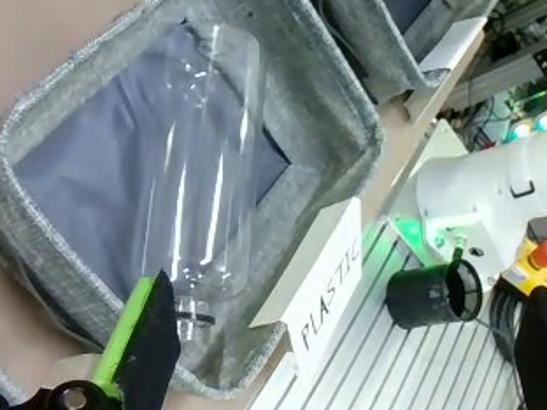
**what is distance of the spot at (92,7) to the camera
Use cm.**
48.3 cm

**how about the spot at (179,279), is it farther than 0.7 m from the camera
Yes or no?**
no

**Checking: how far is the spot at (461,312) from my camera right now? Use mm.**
789 mm

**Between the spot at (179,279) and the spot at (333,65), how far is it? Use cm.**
21.2 cm

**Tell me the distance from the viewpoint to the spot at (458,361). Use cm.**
89.6 cm

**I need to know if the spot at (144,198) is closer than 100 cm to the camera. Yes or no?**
yes

